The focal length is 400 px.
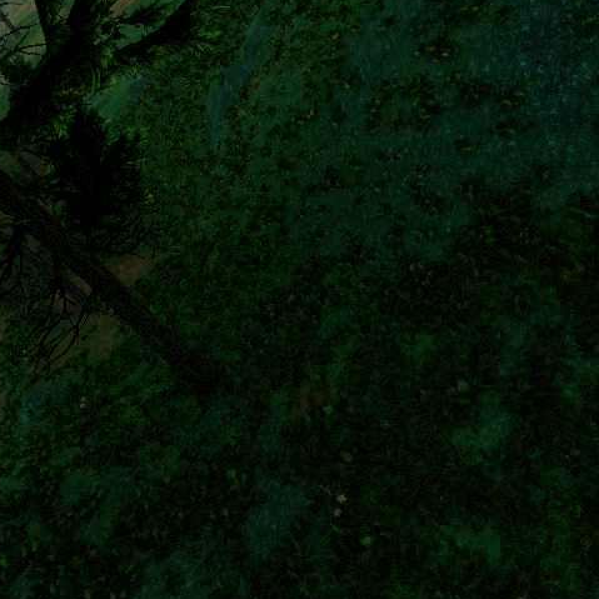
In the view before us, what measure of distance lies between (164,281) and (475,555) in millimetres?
17528

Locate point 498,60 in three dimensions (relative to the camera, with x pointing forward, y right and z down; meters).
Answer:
(10.35, 4.94, -5.89)

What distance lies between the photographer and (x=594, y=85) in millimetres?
9046

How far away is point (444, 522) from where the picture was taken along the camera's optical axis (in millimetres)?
6419

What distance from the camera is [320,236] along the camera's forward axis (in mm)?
13865

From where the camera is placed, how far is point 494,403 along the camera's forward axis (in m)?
7.42

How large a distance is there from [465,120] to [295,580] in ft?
37.4

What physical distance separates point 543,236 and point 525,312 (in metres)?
2.00

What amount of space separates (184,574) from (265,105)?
18327 millimetres

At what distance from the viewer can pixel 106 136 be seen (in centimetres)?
1218

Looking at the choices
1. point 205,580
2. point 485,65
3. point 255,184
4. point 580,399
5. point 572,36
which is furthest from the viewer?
point 255,184

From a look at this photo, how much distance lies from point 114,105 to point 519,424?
3907 centimetres

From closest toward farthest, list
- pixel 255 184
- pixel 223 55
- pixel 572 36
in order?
pixel 572 36, pixel 255 184, pixel 223 55

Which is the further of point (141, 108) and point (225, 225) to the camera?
point (141, 108)

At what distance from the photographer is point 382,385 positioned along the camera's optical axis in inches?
353

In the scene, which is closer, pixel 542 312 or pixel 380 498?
pixel 380 498

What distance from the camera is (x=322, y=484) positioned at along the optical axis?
7.96m

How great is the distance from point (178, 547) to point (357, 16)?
18.5 meters

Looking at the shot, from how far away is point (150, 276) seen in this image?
70.4 ft

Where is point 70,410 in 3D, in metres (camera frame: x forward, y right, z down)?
(18.06, -10.49, 5.14)

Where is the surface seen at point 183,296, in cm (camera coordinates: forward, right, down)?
(1796, -521, -6)

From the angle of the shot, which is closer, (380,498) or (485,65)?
(380,498)

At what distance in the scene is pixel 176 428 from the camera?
12.5m
